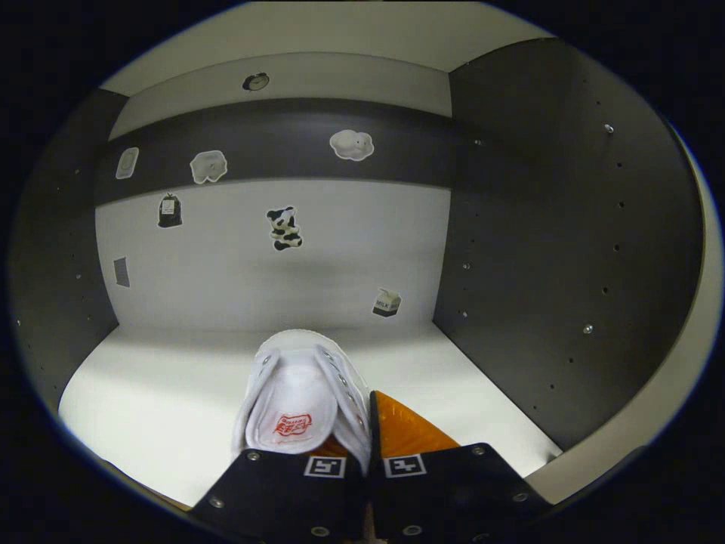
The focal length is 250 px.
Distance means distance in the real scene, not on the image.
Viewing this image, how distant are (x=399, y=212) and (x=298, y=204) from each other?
114 mm

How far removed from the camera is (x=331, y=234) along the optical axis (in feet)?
0.86

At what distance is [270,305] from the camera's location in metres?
0.28

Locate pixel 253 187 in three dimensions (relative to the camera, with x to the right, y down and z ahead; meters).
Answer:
(-0.116, -0.104, 0.224)

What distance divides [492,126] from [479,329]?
25.0cm

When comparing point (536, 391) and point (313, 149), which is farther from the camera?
point (313, 149)

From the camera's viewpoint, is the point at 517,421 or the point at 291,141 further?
the point at 291,141

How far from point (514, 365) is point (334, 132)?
0.32 meters

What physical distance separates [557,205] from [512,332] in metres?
0.13

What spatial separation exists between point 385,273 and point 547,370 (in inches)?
8.61

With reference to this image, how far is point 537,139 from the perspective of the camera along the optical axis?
0.13 meters

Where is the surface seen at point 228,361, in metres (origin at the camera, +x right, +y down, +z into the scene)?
(-0.148, 0.112, 0.220)

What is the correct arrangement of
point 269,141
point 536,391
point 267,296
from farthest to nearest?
point 267,296
point 269,141
point 536,391

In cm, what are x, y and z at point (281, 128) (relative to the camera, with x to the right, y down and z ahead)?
(-8.7, -17.8, 20.6)

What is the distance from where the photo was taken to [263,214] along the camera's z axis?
9.35 inches

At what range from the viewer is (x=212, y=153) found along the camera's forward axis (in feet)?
0.65

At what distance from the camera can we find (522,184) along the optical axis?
0.538 feet

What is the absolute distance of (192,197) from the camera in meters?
0.21

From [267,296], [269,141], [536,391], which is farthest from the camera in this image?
[267,296]

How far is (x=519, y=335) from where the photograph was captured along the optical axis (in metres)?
0.17

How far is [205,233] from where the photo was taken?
22.6 cm

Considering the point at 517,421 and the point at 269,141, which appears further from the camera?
the point at 269,141

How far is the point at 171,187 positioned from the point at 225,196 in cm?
7.8
